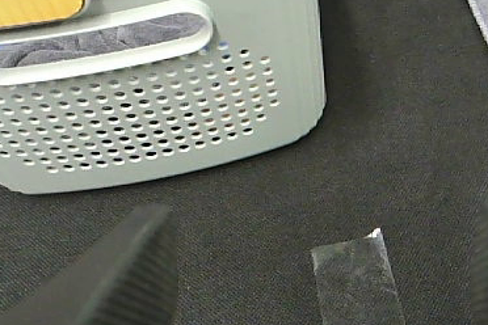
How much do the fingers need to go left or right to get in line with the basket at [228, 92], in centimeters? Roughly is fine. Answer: 5cm left.
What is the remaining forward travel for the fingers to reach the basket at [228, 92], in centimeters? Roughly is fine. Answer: 24cm.
